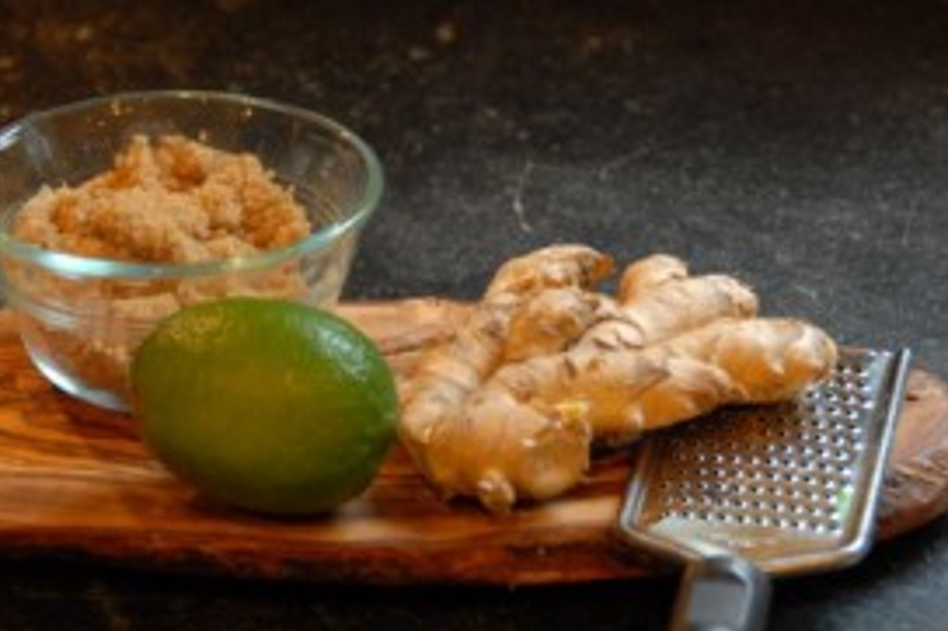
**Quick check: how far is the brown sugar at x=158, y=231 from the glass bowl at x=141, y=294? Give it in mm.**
Just about 16 millimeters.

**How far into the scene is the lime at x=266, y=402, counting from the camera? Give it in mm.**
Roughly 814 millimeters.

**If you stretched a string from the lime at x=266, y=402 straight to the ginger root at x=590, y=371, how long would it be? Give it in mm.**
Somewhere around 85 millimeters.

